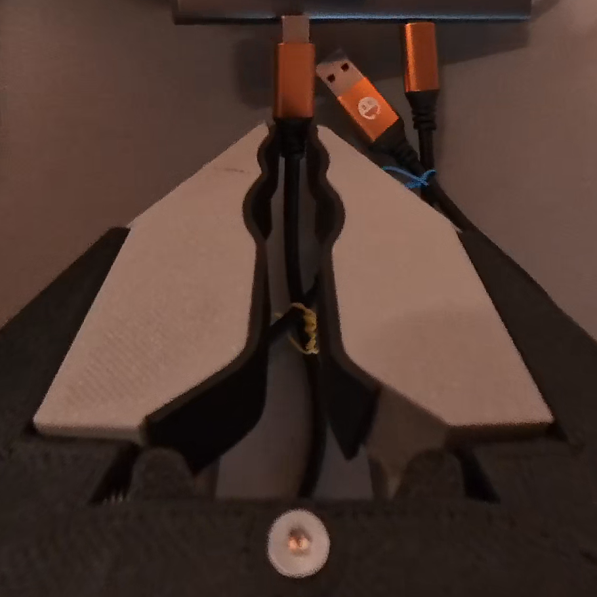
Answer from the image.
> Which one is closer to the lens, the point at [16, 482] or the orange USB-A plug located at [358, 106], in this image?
The point at [16, 482]
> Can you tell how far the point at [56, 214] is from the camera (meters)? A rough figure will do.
Around 0.16 m
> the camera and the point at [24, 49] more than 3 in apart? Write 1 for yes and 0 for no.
1
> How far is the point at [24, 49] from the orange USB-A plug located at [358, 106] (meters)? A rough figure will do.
Around 0.10 m
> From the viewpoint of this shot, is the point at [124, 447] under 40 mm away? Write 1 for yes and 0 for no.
0
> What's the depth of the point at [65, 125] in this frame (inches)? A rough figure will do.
Around 6 in
